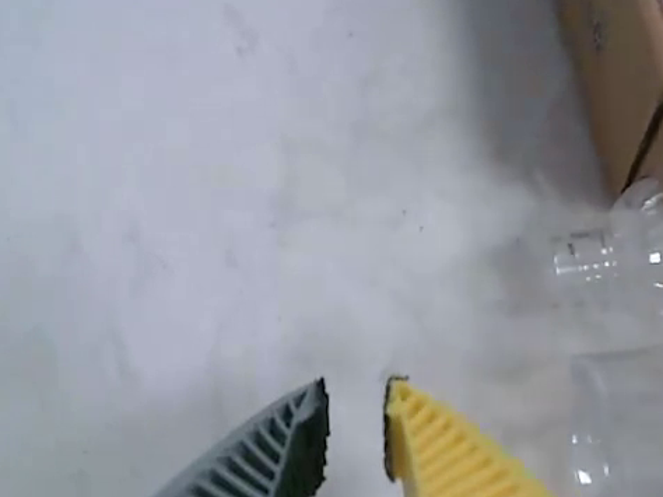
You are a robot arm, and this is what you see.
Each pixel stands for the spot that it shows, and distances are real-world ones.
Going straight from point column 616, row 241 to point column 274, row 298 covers 9.8 cm.
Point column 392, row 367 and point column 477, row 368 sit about 2.3 cm from each other.
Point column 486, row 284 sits 17.4 cm from the camera.
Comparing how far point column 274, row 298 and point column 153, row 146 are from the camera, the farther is point column 153, row 146.
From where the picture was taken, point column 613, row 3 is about 15.6 cm away.
